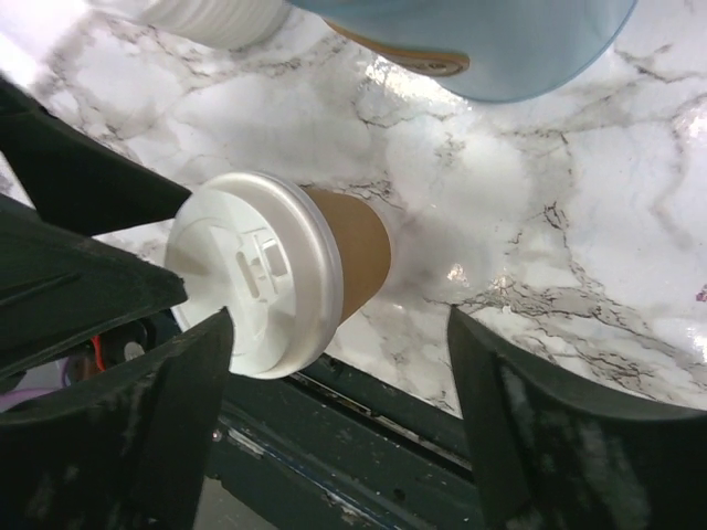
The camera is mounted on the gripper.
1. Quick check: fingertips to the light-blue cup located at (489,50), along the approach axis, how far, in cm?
5.0 cm.
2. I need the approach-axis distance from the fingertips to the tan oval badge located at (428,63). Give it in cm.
5.3 cm.
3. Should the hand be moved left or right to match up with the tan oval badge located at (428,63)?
Right.
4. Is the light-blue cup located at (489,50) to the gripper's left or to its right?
Right.
